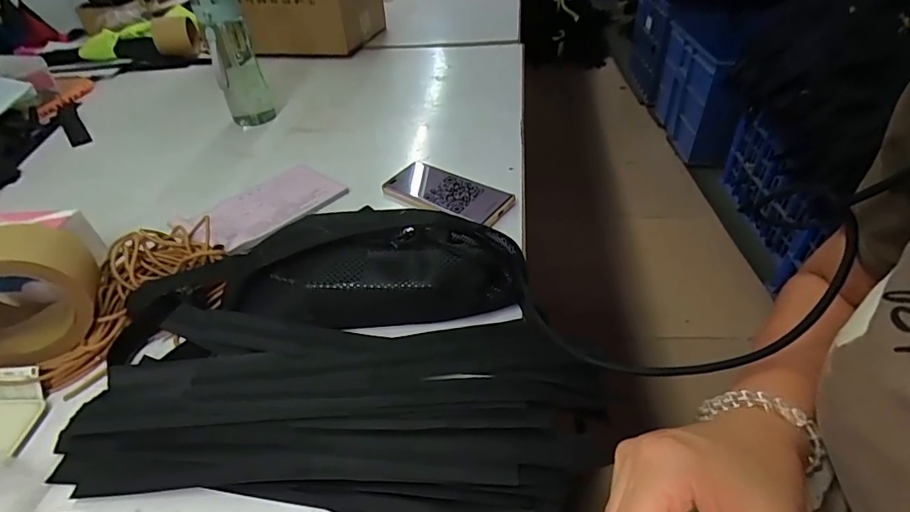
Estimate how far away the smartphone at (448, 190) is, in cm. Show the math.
Edge pixels: (393, 176), (502, 215)
True span across the line of sight ~ 15.2 cm
Span in pixels = sqrt((502 - 393)**2 + (215 - 176)**2) = 116 px
Focal length ~ 470 px
Depth = focal length * true span / span in pixels = 470 * 15.2 / 116 = 61.6 cm
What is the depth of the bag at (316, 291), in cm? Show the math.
Edge pixels: (127, 299), (520, 249)
True span across the line of sight ~ 39.5 cm
Span in pixels = sqrt((520 - 127)**2 + (299 - 249)**2) = 396 px
Depth = focal length * true span / span in pixels = 470 * 39.5 / 396 = 46.9 cm
